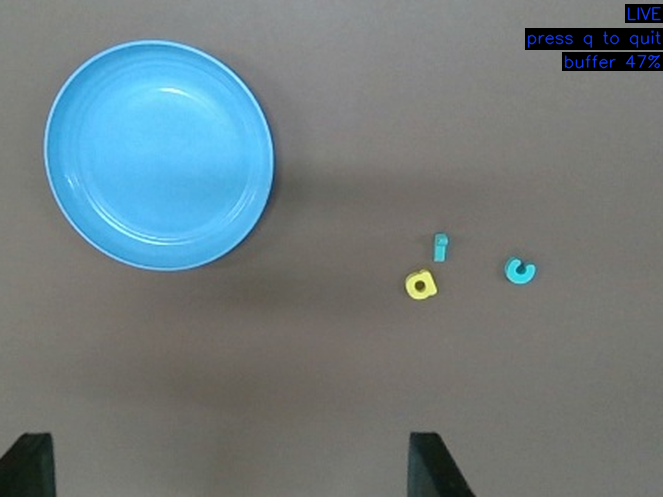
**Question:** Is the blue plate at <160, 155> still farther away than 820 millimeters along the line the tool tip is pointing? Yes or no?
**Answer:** No

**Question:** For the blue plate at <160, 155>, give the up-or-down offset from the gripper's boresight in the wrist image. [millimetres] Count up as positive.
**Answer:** 86

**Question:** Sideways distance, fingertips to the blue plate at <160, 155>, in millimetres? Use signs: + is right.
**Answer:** -88

